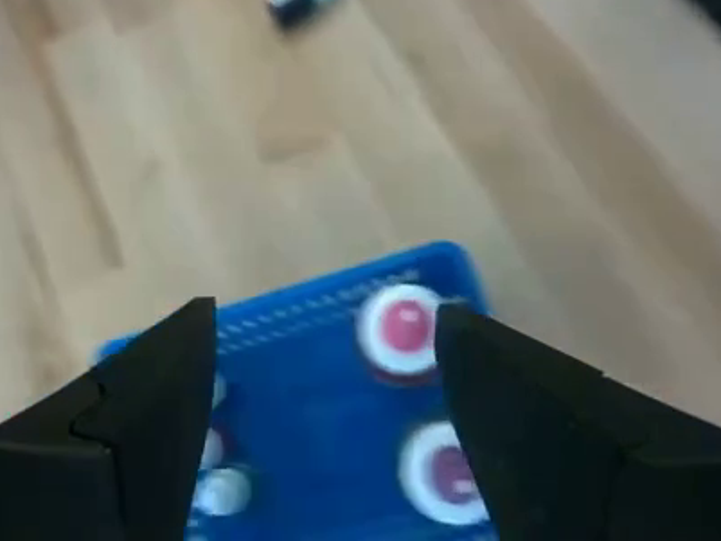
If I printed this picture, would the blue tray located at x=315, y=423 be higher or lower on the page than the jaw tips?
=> Lower
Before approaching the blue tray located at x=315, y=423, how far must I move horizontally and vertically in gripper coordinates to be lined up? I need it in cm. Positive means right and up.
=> 0.8, -12.2
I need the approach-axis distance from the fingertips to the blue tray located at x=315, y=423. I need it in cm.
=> 12.4
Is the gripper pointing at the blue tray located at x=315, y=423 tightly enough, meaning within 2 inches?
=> No
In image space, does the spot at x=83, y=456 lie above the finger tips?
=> No
